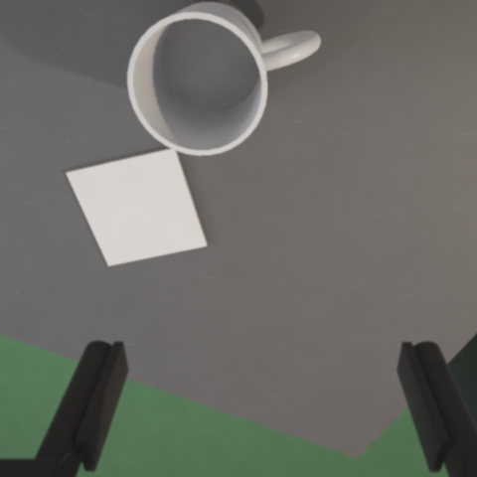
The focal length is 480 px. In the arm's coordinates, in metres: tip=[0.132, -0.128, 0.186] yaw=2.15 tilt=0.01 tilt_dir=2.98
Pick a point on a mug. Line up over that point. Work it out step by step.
Mug: at (207, 77)
Going straight down, the gripper lands at: (259, 95)
Offset right in the picture ≈ -0.038 m
Offset up in the picture ≈ 0.014 m
Picture right, in the arm's axes = (cos(yaw), sin(yaw)) = (cos(2.15), sin(2.15)) = (-0.547, 0.837)
Picture up, in the arm's axes = (-sin(yaw), cos(yaw)) = (-0.837, -0.547)
Move = offset right × picture right + offset up × picture up = -0.038 × (-0.547, 0.837) + 0.014 × (-0.837, -0.547) = (0.009, -0.039) m
Target = tip + move = (0.132, -0.128) + (0.009, -0.039) = (0.141, -0.167) m
Distance to move = √(0.009² + (-0.039)²) = 0.040 m
Already lined up (within 0.02 m)? 0.040 ≥ 0.02, so no
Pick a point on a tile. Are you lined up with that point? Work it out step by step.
Tile: at (138, 206)
Going straight down, the gripper lands at: (259, 95)
Offset right in the picture ≈ -0.103 m
Offset up in the picture ≈ -0.092 m
Picture right, in the arm's axes = (cos(yaw), sin(yaw)) = (cos(2.15), sin(2.15)) = (-0.547, 0.837)
Picture up, in the arm's axes = (-sin(yaw), cos(yaw)) = (-0.837, -0.547)
Move = offset right × picture right + offset up × picture up = -0.103 × (-0.547, 0.837) + (-0.092) × (-0.837, -0.547) = (0.133, -0.036) m
Target = tip + move = (0.132, -0.128) + (0.133, -0.036) = (0.265, -0.164) m
Distance to move = √(0.133² + (-0.036)²) = 0.138 m
Lined up (within 0.02 m)? 0.138 ≥ 0.02, so no
